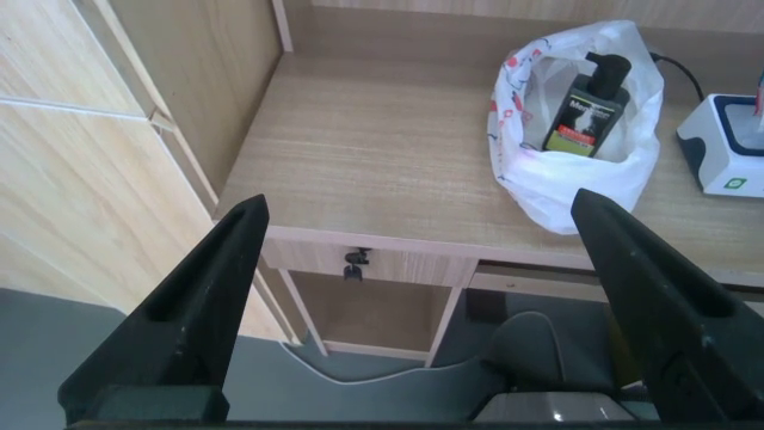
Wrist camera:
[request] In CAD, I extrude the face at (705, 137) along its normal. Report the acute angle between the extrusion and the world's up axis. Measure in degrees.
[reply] 87
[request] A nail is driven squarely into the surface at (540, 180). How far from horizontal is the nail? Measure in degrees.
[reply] 9
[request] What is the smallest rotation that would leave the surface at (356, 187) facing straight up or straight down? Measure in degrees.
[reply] 0
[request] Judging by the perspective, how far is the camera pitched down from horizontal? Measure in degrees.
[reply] 55
